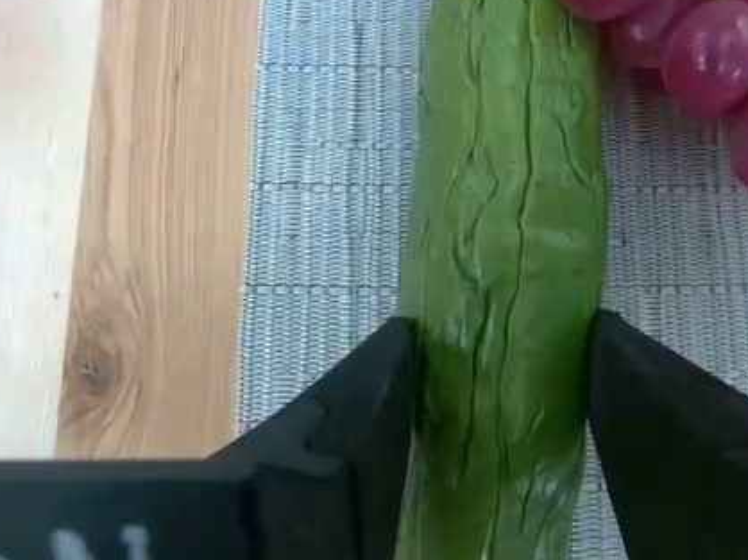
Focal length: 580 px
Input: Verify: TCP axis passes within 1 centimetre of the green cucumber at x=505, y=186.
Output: No.
